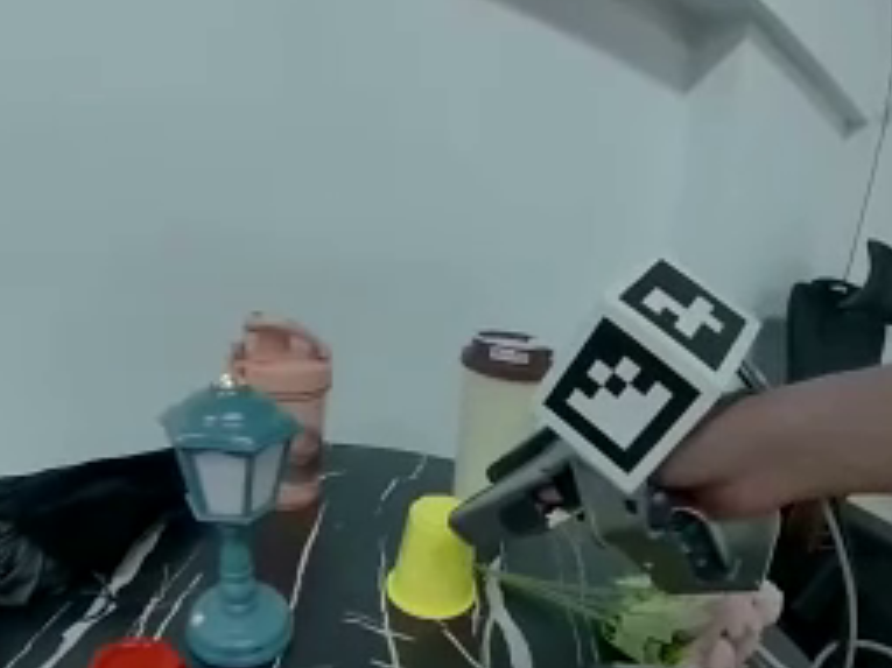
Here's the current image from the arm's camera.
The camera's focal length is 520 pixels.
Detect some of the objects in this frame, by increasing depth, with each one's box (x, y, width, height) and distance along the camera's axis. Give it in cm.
yellow cup: [385, 497, 91, 122]; 39.1 cm
white cup with brown lid: [451, 329, 102, 171]; 45.7 cm
pink shaker bottle: [231, 315, 101, 196]; 46.6 cm

